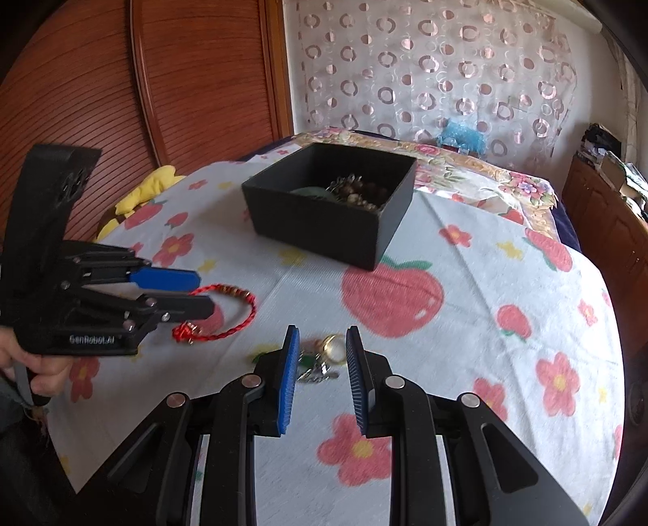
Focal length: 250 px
(1) Ranking point (288, 445) and point (474, 420) by distance from the camera, which comes out farther?
Solution: point (288, 445)
(2) Ranking point (449, 393) and point (362, 77) by distance from the camera, which comes out farther?
Solution: point (362, 77)
(3) Ranking point (246, 138) and point (284, 357) by distance from the camera, which comes out farther?
Solution: point (246, 138)
(4) For this image, determine the depth of point (415, 378). I need it in cm. Leave out the unit.
Solution: 13
